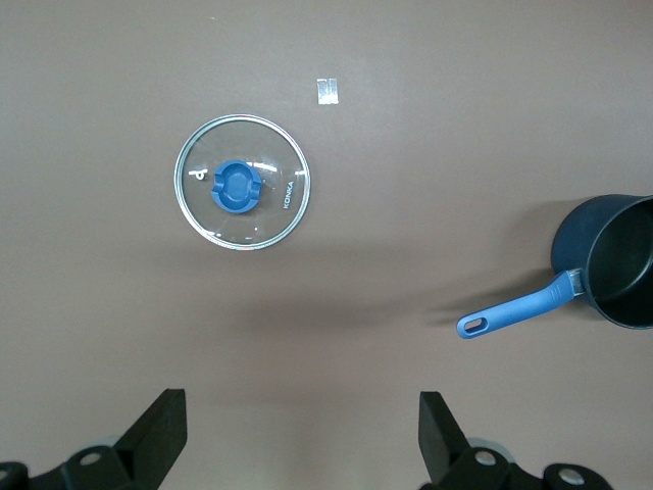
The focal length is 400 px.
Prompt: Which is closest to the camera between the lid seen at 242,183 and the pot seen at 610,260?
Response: The lid

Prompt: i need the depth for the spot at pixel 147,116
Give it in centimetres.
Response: 48.7 centimetres

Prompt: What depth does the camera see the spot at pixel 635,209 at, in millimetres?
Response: 533 millimetres

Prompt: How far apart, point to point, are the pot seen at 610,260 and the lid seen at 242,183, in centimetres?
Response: 51.9 centimetres

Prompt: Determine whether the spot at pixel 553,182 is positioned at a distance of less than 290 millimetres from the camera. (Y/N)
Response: N

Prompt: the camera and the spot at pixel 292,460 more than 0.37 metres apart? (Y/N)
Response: Y

